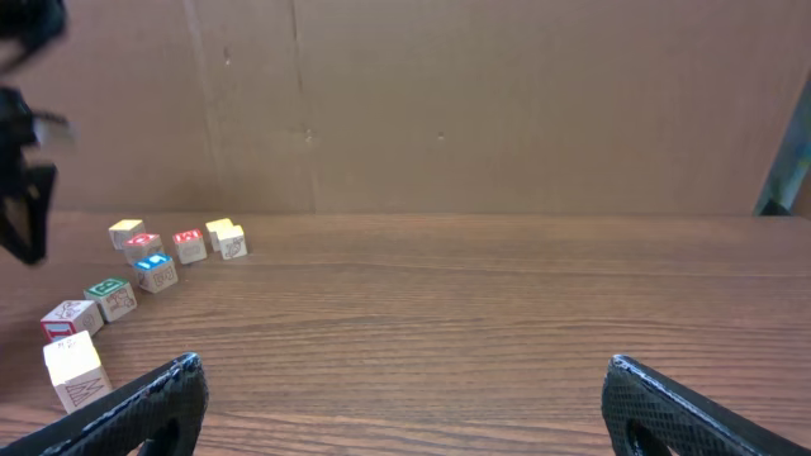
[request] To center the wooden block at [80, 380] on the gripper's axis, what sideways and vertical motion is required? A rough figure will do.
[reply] Left: 24cm, down: 16cm
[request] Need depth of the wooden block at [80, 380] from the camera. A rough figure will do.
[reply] 30cm
